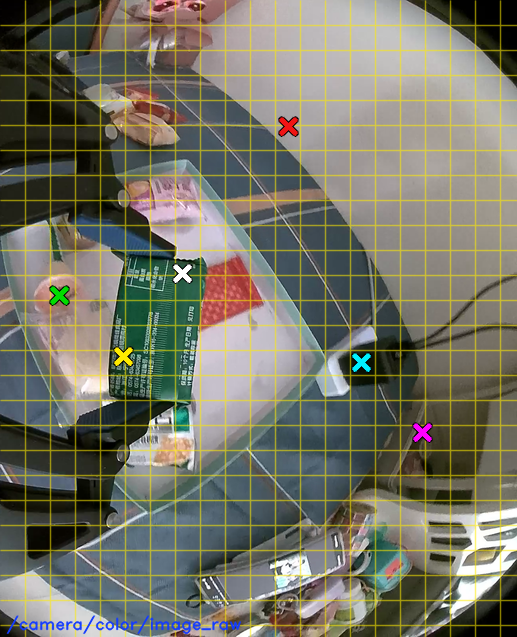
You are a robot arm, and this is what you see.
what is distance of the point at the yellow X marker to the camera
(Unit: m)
0.096 m
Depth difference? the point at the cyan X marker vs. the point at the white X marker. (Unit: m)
0.124 m
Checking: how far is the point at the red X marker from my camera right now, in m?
0.376 m
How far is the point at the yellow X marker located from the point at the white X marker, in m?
0.045 m
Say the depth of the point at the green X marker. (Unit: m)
0.157 m
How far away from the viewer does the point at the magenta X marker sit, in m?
0.400 m
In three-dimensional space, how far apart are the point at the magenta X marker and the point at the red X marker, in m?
0.728 m
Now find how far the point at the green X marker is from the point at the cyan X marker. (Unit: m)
0.288 m
